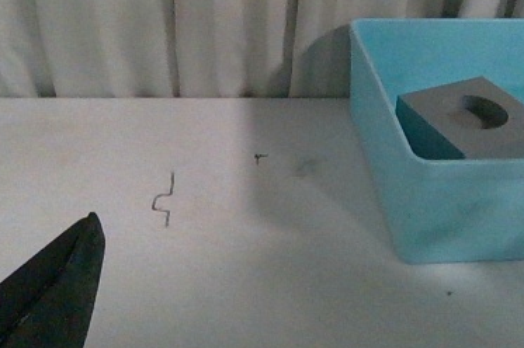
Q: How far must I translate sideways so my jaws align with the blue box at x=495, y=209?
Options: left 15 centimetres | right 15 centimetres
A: right 15 centimetres
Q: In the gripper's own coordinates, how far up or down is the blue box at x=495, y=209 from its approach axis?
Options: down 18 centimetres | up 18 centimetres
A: down 18 centimetres
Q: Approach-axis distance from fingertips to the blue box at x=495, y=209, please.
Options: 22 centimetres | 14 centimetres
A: 22 centimetres
